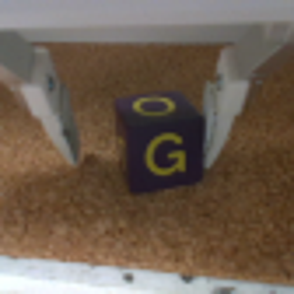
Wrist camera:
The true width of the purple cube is 35 mm.
